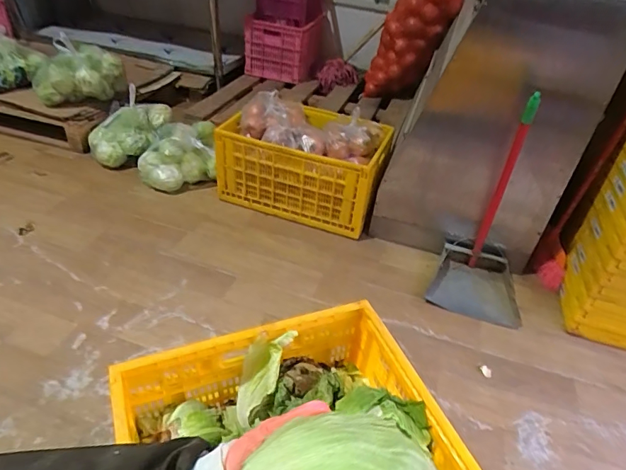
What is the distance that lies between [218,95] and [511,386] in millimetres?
2144

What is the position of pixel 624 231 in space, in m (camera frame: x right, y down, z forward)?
(0.761, -0.010, 1.089)

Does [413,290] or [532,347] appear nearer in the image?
[532,347]

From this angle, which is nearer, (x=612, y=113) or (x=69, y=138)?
(x=612, y=113)

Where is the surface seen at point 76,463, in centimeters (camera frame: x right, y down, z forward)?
(-14.2, 13.7, 26.7)

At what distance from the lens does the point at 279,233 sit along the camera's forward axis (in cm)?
162.3

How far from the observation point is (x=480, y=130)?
132.3 cm

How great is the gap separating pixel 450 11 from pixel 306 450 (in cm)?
208.8

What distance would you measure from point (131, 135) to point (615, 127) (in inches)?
79.84

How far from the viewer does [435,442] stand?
55.3cm

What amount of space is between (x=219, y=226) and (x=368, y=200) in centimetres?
56.1

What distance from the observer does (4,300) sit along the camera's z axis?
1357mm

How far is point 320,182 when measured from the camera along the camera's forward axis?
154.0 cm

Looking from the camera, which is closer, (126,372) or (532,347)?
(126,372)

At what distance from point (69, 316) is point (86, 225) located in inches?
20.61

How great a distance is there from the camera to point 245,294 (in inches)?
55.46

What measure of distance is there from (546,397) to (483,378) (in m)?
0.151

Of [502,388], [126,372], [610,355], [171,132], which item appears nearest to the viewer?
[126,372]

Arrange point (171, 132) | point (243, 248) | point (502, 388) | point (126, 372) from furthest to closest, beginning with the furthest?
point (171, 132) → point (243, 248) → point (502, 388) → point (126, 372)

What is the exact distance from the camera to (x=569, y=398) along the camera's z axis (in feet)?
3.621

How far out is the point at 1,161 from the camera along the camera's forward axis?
2.287m

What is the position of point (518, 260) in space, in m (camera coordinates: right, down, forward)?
(0.676, 0.085, 1.463)

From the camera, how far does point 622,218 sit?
1117 mm
